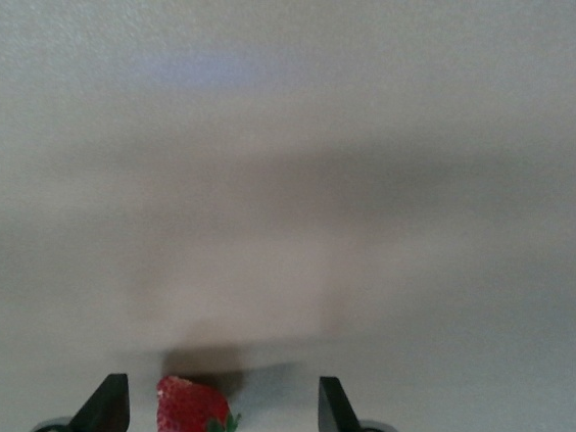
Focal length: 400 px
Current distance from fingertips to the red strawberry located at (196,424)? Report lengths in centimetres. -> 1.8 cm
